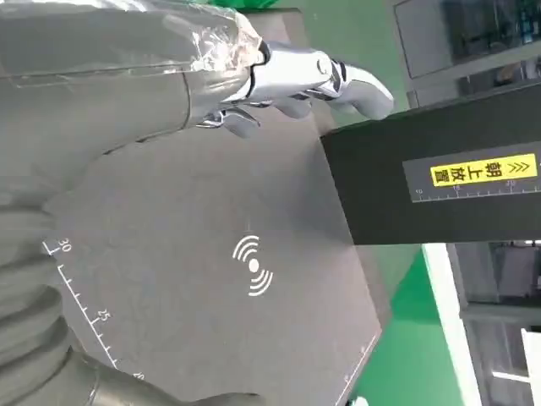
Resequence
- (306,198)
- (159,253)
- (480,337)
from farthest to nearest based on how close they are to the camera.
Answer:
(480,337) > (306,198) > (159,253)

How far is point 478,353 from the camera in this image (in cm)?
297.1

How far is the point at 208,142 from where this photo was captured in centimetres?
30.4

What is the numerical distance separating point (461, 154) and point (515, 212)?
77 mm

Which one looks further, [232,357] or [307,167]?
[307,167]

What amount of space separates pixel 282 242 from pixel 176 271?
0.127 metres

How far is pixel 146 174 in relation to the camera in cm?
25.7

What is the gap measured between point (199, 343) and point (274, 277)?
9.9 cm

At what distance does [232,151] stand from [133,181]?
0.328ft

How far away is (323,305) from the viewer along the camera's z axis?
40.7 centimetres

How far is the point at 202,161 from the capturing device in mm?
298

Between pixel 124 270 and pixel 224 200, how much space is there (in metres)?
0.102

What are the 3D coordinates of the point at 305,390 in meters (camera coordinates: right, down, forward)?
(0.036, 0.192, 0.367)

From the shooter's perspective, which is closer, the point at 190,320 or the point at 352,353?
the point at 190,320

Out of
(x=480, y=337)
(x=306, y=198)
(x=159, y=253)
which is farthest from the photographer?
(x=480, y=337)

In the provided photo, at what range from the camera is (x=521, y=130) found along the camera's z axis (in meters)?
0.301

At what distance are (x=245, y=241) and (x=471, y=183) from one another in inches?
9.05

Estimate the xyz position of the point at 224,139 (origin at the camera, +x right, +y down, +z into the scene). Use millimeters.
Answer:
(-39, -54, 318)

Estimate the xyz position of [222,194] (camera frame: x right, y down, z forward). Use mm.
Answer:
(-40, -7, 311)

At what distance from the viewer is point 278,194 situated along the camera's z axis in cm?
36.9

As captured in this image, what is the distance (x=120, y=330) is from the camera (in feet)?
0.756

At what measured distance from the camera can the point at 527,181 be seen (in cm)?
31.2

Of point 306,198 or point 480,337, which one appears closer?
point 306,198
